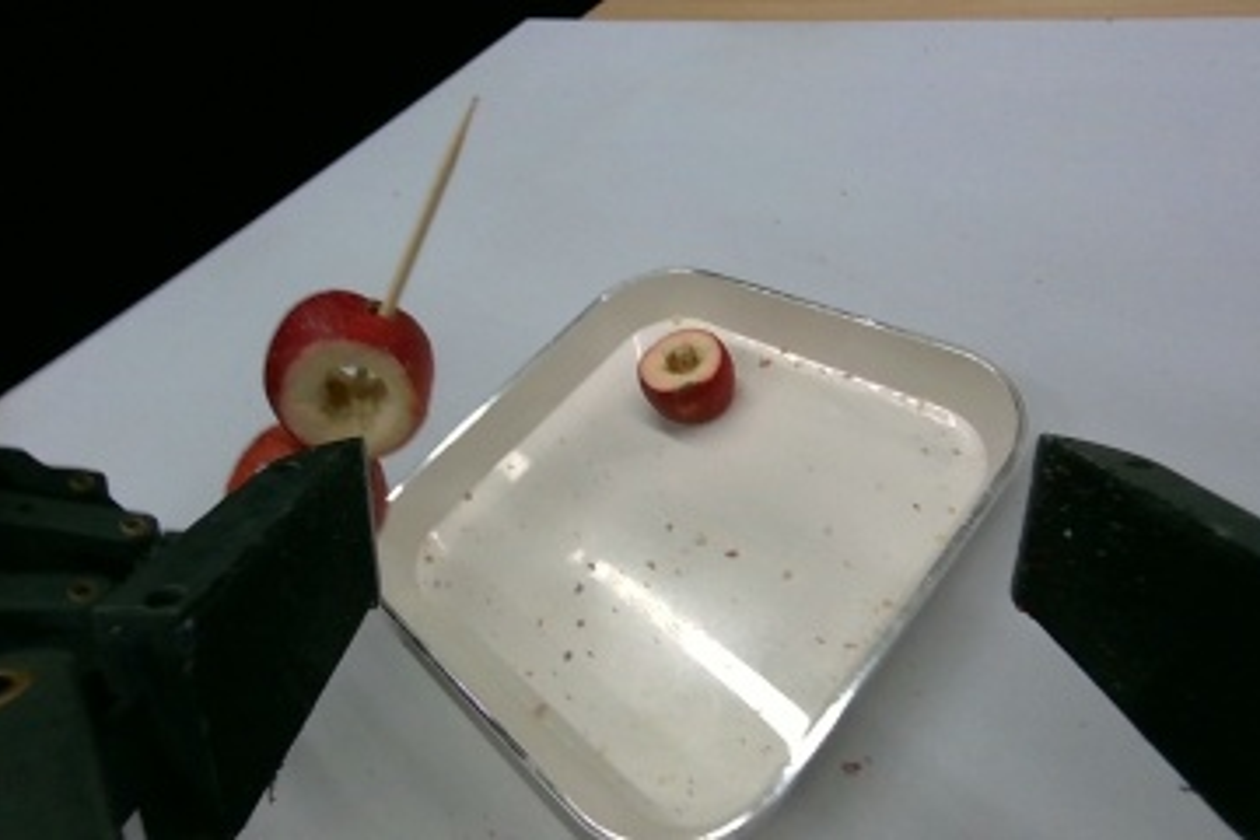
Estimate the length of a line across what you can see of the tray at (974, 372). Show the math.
True size ≈ 15.4 cm
Edges: (490, 741), (901, 330)
Apparent size = √((901 - 490)² + (741 - 330)²) = 581 px
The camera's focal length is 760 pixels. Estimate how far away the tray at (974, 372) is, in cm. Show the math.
Distance = focal length × true size / apparent size = 760 × 15.4 / 581 = 20.1 cm
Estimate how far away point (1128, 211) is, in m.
0.242
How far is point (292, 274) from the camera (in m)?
0.423
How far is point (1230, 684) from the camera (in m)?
0.067
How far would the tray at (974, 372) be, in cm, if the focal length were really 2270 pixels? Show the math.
Distance = focal length × true size / apparent size = 2270 × 15.4 / 581 = 60.2 cm
